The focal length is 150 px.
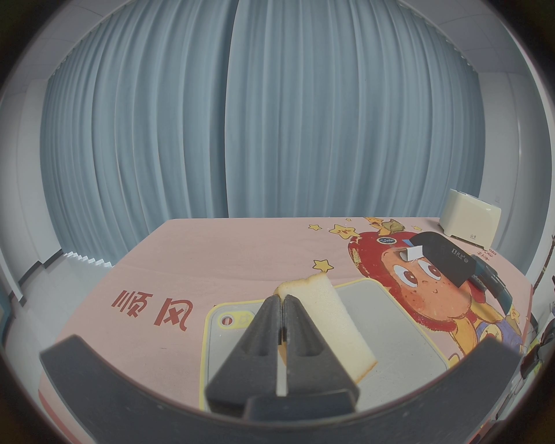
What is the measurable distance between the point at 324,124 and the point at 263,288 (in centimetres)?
92.5

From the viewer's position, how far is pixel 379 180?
923 mm

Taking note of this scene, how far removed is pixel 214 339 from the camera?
0.131 meters

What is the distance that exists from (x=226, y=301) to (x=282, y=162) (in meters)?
0.843

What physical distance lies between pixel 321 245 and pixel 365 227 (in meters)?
0.195

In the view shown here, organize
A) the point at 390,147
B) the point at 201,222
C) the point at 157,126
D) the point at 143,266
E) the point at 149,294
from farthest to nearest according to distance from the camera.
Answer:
the point at 390,147 > the point at 157,126 > the point at 201,222 > the point at 143,266 > the point at 149,294

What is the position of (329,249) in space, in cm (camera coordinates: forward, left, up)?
(30.4, -10.9, -5.9)

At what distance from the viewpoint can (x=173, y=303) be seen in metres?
0.168

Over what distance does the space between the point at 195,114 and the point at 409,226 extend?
1153 millimetres

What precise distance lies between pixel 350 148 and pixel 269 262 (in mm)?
912

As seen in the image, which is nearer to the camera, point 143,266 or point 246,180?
point 143,266

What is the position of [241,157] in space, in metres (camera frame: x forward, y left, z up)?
(0.827, 0.206, 0.375)

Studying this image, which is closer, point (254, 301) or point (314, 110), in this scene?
point (254, 301)

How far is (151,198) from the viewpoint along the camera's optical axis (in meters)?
0.894

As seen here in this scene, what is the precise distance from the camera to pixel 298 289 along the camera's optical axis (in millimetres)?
91

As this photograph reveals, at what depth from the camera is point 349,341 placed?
0.246 feet

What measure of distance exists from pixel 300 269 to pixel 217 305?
0.471 ft

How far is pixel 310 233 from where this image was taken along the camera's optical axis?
1.215ft

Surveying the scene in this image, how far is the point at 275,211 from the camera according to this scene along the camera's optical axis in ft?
3.289

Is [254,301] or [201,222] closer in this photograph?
[254,301]

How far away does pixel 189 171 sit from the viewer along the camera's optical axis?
2.701 feet

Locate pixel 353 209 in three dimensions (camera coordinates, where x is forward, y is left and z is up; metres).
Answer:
(1.015, -0.552, 0.089)

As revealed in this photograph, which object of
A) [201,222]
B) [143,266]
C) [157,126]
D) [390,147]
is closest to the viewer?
[143,266]
